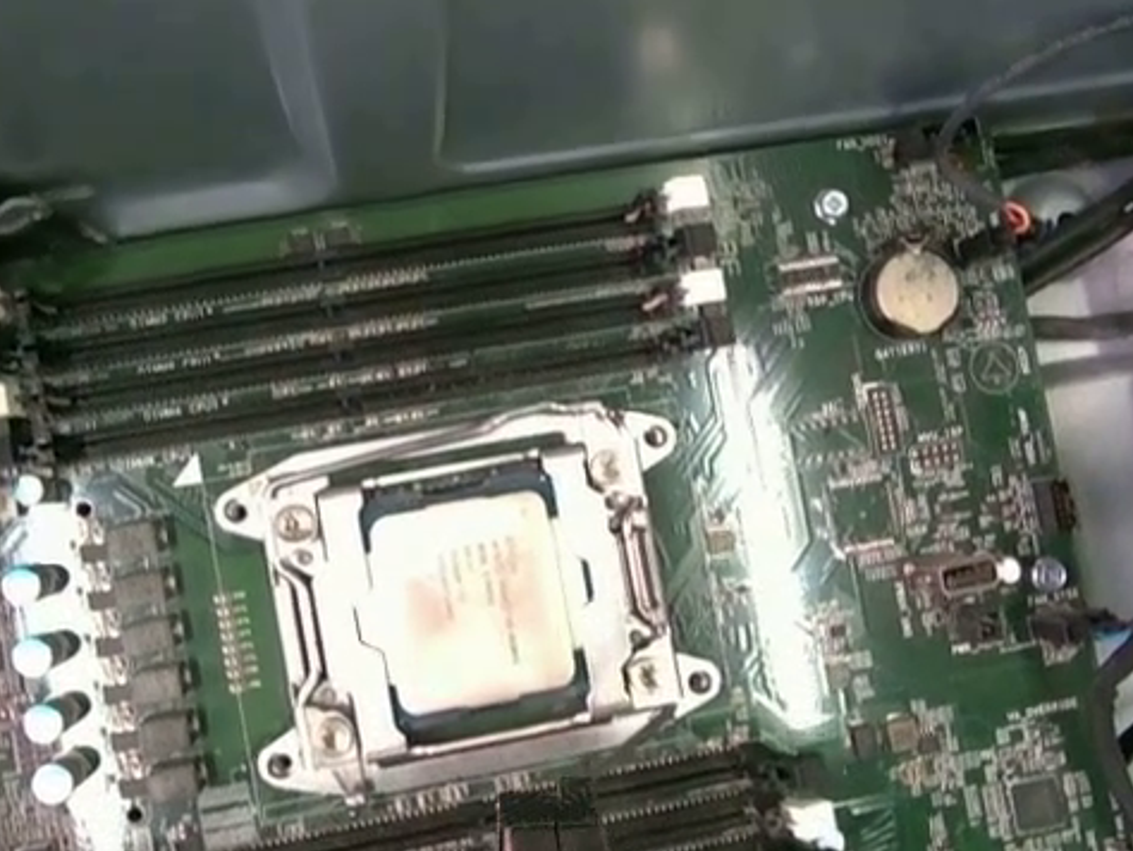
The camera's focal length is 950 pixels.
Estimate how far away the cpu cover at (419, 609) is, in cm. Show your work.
True span ≈ 8.3 cm
Edges: (281, 637), (659, 563)
Span in pixels = √((659 − 281)² + (637 − 563)²) = 385 px
Distance = focal length × true span ÷ span in pixels = 950 × 8.3 ÷ 385 = 20.5 cm
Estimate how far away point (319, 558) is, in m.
0.20
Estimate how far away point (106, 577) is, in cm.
20.3
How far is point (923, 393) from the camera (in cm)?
22.2
